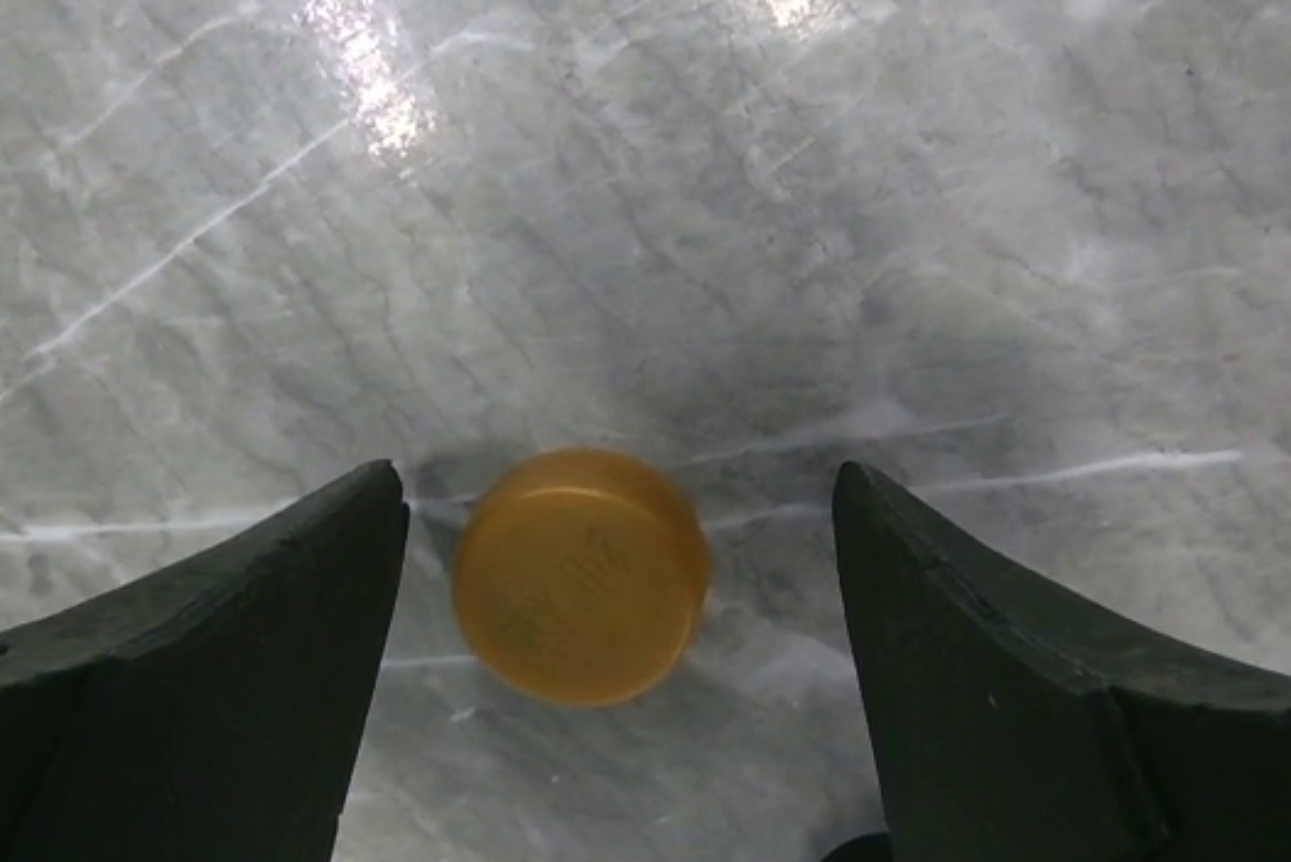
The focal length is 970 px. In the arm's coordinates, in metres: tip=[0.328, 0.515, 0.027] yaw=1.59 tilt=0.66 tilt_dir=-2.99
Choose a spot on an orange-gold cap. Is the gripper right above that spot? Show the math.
Orange-gold cap: pixel (580, 575)
Where the gripper would land: (614, 487)
Gap right in the image ≈ -0.004 m
Gap up in the image ≈ -0.012 m
Image right, in the arm's axes = (cos(yaw), sin(yaw)) = (cos(1.59), sin(1.59)) = (-0.019, 1.000)
Image up, in the arm's axes = (-sin(yaw), cos(yaw)) = (-1.000, -0.019)
Move = gap right * image right + gap up * image up = -0.004 * (-0.019, 1.000) + (-0.012) * (-1.000, -0.019) = (0.012, -0.004) m
New position = tip + move = (0.328, 0.515) + (0.012, -0.004) = (0.340, 0.511) m
Distance to move = sqrt(0.012^2 + (-0.004)^2) = 0.013 m
Lined up (within 0.02 m)? 0.013 < 0.02, so yes
